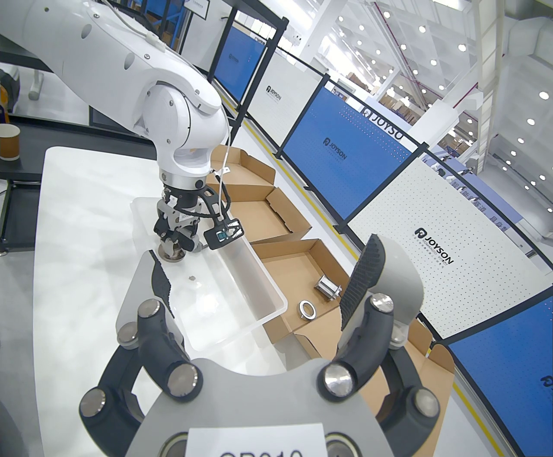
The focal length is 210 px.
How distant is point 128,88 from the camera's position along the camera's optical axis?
229 mm

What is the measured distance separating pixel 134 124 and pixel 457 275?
103.0 centimetres

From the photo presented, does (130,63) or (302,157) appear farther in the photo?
(302,157)

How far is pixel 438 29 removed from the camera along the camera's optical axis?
2774mm

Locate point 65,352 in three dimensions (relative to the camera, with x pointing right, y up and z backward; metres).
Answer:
(-0.265, -0.156, -0.246)

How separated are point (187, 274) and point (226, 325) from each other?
12.4 cm

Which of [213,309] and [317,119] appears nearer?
[213,309]

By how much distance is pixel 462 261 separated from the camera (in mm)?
717

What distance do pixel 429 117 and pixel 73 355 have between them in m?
3.812

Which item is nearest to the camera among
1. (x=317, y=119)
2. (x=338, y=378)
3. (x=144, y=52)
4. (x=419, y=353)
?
(x=338, y=378)

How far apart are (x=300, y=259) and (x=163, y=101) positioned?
1.726 feet

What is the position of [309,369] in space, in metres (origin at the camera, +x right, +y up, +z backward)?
(0.011, -0.041, -0.060)

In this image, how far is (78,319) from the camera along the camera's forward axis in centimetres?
27.6

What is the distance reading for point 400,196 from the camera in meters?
0.852

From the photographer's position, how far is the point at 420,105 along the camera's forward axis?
4.299 metres

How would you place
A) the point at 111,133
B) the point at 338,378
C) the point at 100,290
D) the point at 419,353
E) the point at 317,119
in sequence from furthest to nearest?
the point at 317,119
the point at 111,133
the point at 419,353
the point at 100,290
the point at 338,378

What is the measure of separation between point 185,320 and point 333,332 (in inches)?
10.90

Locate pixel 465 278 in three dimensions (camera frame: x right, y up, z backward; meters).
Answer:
(0.702, -0.175, -0.710)

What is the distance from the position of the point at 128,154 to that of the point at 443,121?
355.8 centimetres

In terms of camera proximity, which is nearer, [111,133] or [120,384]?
[120,384]

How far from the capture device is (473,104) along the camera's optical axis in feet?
8.422

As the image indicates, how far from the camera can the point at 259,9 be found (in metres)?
0.681

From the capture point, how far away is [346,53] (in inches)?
180.01
